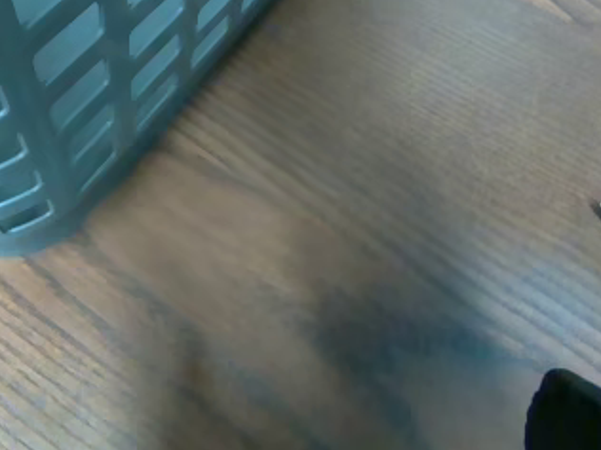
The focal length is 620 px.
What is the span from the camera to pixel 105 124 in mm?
198

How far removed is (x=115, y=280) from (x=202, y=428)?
0.221ft

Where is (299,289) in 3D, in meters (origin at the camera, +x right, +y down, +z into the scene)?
(-0.001, 0.026, 0.254)

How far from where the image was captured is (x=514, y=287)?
0.267 metres

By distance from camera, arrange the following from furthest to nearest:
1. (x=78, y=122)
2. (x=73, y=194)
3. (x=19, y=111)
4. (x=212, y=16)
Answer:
(x=212, y=16) > (x=73, y=194) > (x=78, y=122) > (x=19, y=111)

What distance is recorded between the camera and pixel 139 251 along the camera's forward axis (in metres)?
0.252

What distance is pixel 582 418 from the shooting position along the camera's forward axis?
0.286 feet

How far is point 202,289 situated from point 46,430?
7.7 centimetres

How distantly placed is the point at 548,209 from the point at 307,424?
0.468ft

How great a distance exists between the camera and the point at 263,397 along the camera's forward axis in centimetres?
23.5

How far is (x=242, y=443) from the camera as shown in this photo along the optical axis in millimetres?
228

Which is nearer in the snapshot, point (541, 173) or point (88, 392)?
point (88, 392)

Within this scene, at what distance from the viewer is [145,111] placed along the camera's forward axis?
23.0cm

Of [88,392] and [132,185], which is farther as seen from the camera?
[132,185]

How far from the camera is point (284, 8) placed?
315mm

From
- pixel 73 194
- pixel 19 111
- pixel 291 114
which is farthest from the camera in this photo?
pixel 291 114

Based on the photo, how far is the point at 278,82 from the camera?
0.968 ft

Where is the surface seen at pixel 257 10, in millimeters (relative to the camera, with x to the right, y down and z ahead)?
(-21, -105, 294)

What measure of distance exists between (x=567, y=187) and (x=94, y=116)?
21.2cm

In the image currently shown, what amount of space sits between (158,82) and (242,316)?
9.6cm

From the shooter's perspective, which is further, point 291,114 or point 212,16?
point 291,114

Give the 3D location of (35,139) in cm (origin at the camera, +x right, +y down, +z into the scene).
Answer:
(-7.3, -2.3, 16.1)
